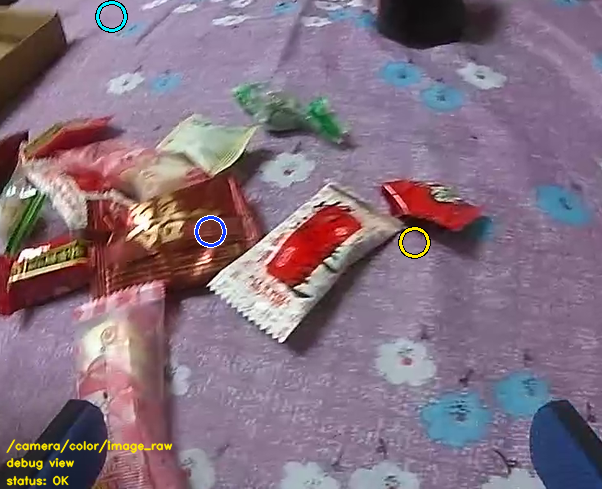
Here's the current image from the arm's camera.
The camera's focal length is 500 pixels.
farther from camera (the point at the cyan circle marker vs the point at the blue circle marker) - The point at the cyan circle marker.
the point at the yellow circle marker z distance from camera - 20.2 centimeters.
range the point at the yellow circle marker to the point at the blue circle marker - 8.3 centimeters.
